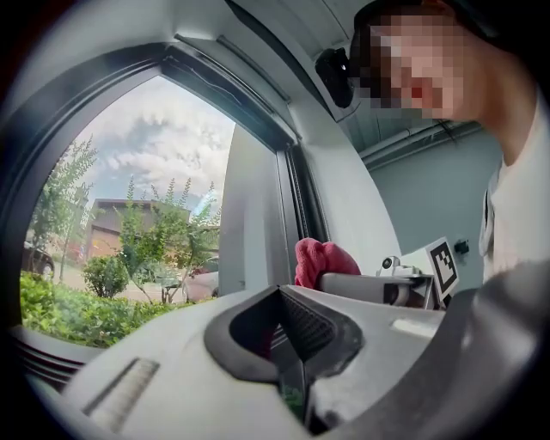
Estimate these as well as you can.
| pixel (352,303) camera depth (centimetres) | 6.6 |
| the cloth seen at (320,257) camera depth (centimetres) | 13.1 |
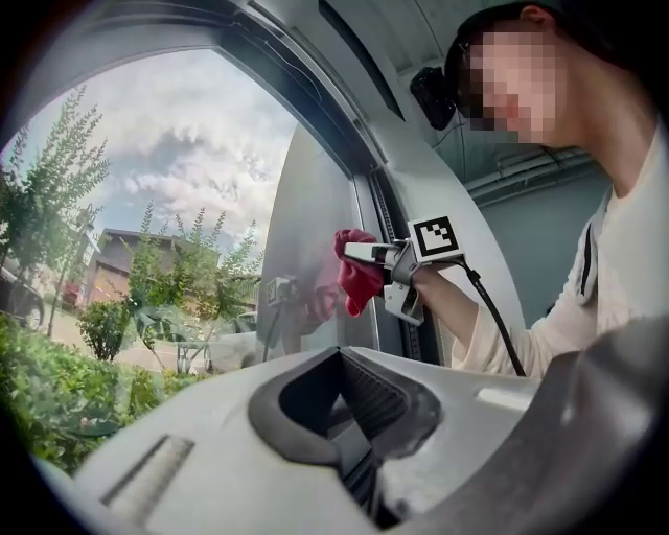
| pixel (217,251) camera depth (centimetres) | 183.0 |
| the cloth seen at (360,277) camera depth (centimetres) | 27.0 |
